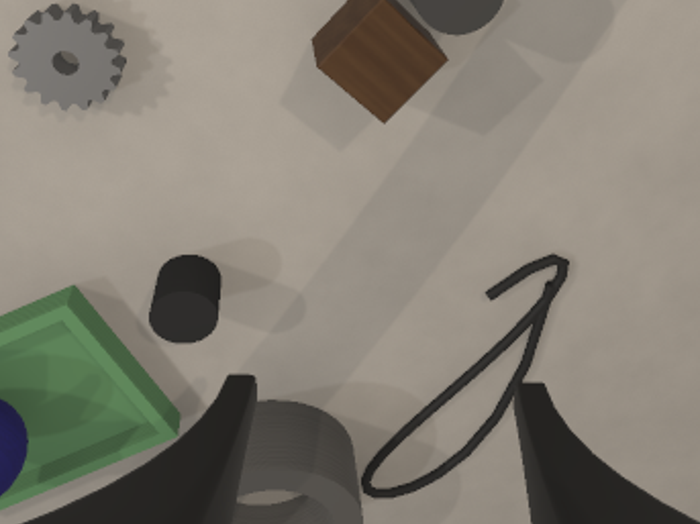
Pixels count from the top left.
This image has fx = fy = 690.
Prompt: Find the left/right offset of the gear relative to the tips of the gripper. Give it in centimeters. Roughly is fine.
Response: 14 to the left

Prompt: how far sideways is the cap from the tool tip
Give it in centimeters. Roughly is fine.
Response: 10 to the left

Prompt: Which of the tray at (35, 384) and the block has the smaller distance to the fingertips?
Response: block

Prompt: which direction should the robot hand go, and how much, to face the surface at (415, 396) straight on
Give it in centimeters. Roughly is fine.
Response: 1 to the right and 22 down

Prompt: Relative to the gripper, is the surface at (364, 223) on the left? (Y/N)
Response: Y

